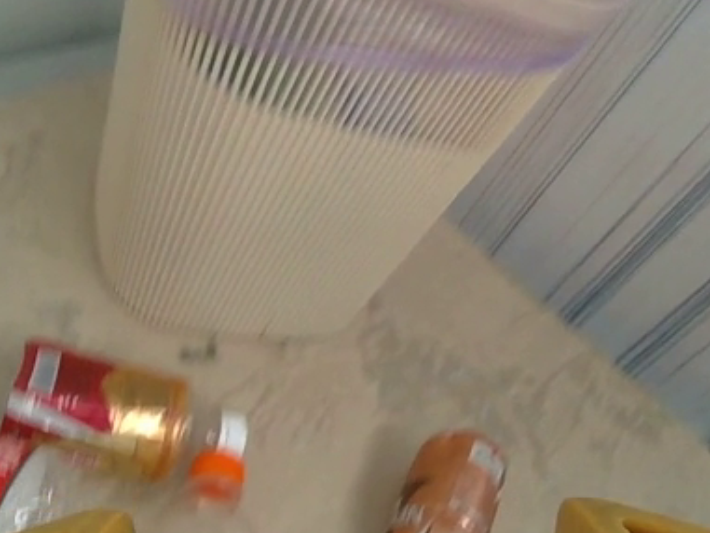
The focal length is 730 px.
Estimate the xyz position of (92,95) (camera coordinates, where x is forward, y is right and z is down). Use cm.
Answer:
(60.9, -22.3, -14.5)

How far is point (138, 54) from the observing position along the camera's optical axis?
1.196 feet

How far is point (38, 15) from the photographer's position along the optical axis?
659 mm

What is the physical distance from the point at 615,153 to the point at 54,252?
49.1 cm

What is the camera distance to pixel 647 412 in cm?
65.1

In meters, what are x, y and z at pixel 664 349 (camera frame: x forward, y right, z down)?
(0.721, 0.304, 0.082)

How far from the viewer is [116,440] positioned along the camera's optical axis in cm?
36.5

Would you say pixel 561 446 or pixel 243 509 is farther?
pixel 561 446

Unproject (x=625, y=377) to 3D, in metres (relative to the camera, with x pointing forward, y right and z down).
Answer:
(0.674, 0.248, 0.102)

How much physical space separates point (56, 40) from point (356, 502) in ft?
1.724

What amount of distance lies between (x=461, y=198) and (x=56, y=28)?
1.441 ft

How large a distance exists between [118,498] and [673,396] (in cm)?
56.7

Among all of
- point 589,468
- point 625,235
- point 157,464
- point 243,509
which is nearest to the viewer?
point 157,464

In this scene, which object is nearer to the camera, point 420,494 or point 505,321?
point 420,494

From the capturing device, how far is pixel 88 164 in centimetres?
55.4

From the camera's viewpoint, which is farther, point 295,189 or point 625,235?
point 625,235

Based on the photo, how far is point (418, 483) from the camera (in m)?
0.436

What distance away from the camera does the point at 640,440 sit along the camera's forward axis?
2.039ft

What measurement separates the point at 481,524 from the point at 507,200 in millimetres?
405

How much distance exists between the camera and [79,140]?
22.39 inches

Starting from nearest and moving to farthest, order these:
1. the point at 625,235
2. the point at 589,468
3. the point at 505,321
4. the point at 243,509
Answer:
the point at 243,509 → the point at 589,468 → the point at 505,321 → the point at 625,235

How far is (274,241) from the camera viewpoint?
422mm

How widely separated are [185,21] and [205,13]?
15mm
